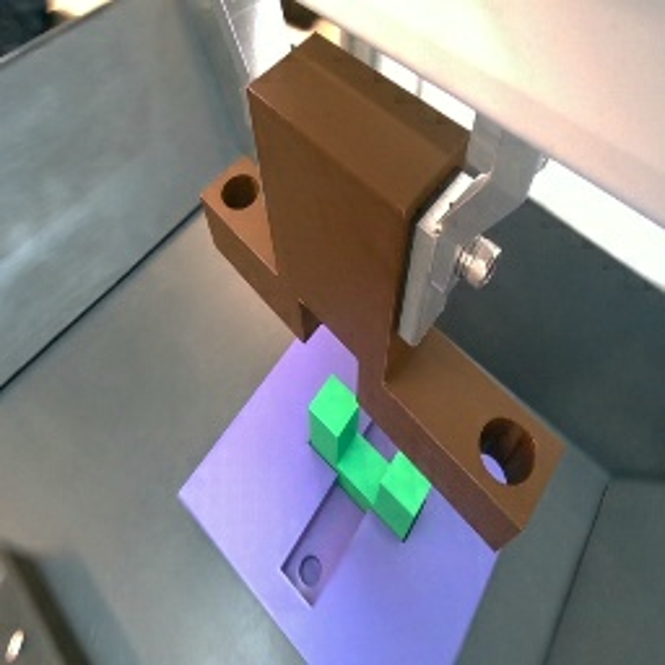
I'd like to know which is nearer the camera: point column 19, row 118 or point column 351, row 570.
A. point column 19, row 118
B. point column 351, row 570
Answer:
B
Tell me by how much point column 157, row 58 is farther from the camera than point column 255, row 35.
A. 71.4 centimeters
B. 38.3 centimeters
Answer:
B
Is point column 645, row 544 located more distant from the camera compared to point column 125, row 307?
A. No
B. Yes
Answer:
A
